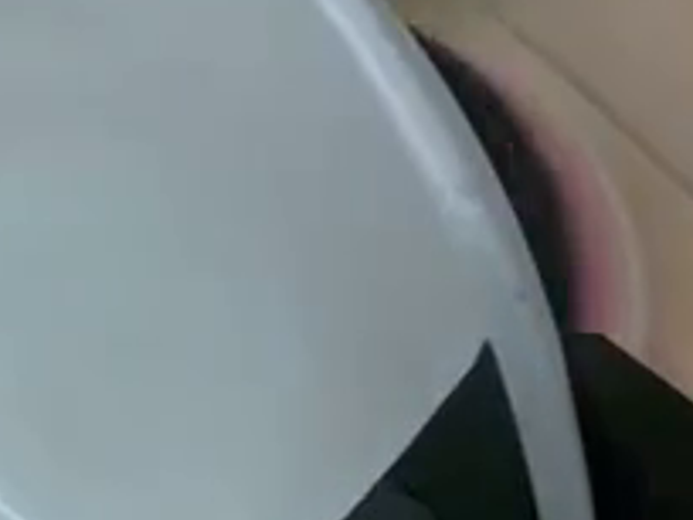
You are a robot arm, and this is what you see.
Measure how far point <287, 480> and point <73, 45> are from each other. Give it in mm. 61 millimeters
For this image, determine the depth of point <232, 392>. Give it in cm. 14.5 centimeters
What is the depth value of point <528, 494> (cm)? 7.4 centimeters
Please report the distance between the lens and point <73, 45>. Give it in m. 0.137 meters
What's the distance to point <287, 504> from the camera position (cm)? 14.5 centimeters
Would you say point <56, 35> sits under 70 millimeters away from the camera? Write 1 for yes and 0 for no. 0
